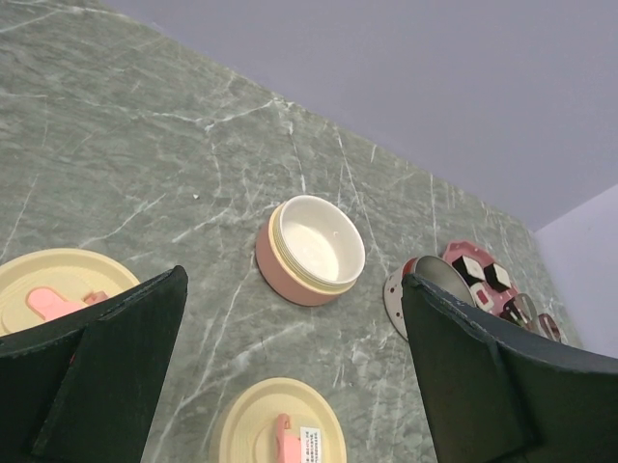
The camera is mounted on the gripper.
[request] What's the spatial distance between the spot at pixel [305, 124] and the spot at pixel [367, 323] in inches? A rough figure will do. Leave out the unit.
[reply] 13
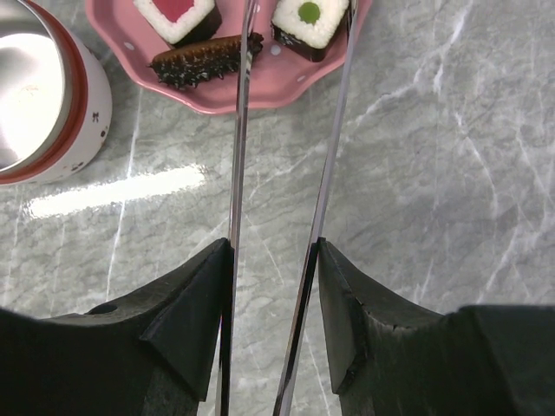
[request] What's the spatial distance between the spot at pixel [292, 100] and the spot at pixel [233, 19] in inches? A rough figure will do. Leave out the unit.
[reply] 3
